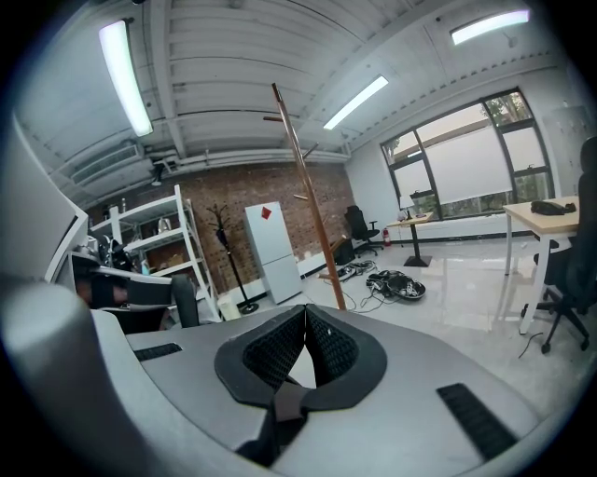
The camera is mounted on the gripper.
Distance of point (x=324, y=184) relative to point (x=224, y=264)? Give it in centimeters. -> 273
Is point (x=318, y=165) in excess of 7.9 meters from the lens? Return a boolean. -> False
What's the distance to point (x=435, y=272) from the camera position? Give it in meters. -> 1.43
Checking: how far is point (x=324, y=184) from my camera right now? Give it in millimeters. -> 3269
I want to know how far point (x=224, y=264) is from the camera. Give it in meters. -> 2.09
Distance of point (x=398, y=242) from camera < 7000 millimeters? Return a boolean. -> True
